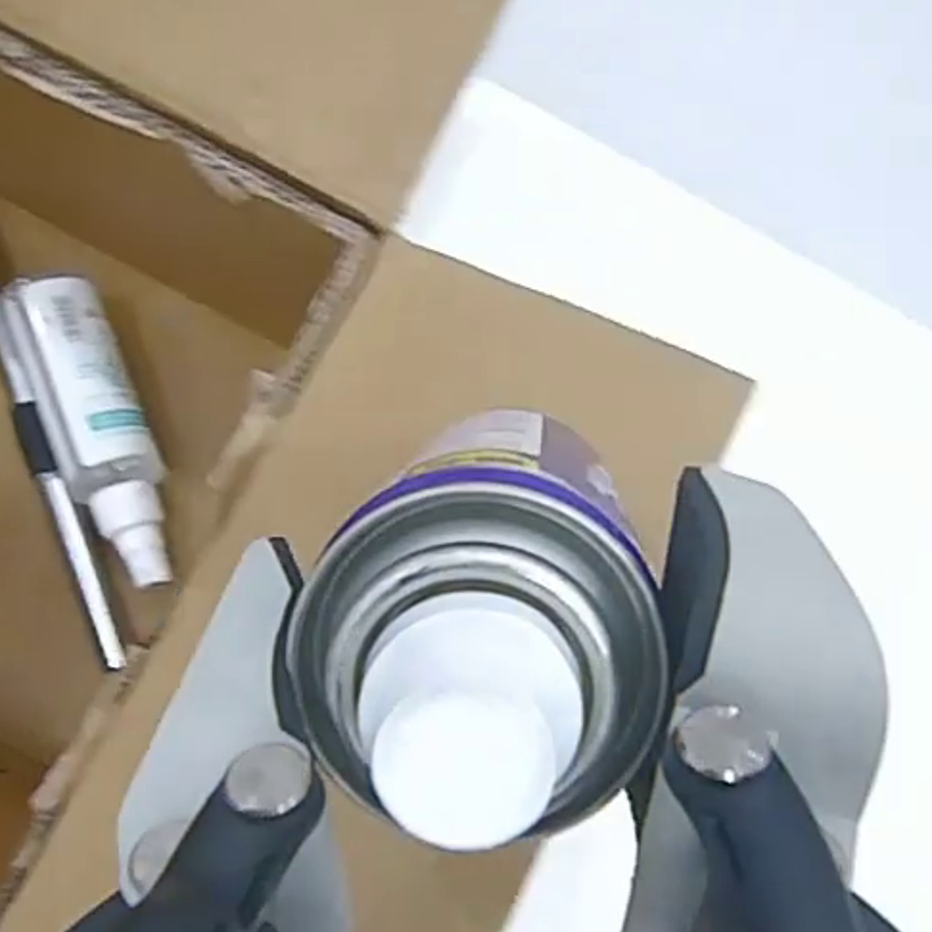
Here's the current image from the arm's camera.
Query: What's the spray can at x=472, y=593's width? No need to be exact.
Result: Approx. 4 cm.
Query: Who's farther from the camera here, the spray can at x=472, y=593 or the pen at x=60, y=491?
Result: The pen.
Query: Now find how far the pen at x=60, y=491 is from the spray can at x=472, y=593. No need to be exact.
Result: Approx. 36 cm.
